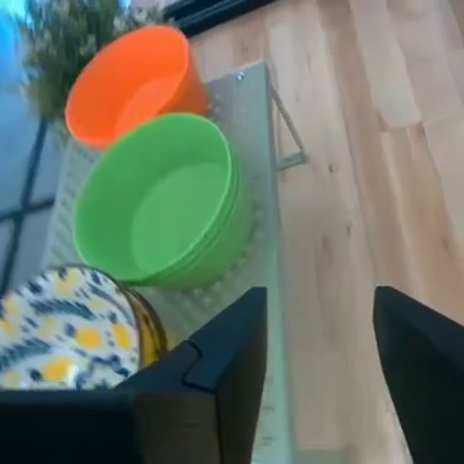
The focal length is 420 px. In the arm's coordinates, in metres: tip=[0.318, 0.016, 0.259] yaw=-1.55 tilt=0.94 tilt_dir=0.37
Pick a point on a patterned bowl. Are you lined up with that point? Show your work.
Patterned bowl: at (63, 328)
Spot straight below the gripper: (449, 412)
Gap right in the image: about -0.178 m
Gap up in the image: about 0.034 m
Image right, in the arm's axes = (cos(yaw), sin(yaw)) = (cos(-1.55), sin(-1.55)) = (0.021, -1.000)
Image up, in the arm's axes = (-sin(yaw), cos(yaw)) = (1.000, 0.021)
Move = gap right * image right + gap up * image up = -0.178 * (0.021, -1.000) + 0.034 * (1.000, 0.021) = (0.030, 0.179) m
New position = tip + move = (0.318, 0.016) + (0.030, 0.179) = (0.348, 0.195) m
Length of the move = sqrt(0.030^2 + 0.179^2) = 0.181 m
Lined up (within 0.02 m)? 0.181 >= 0.02, so no
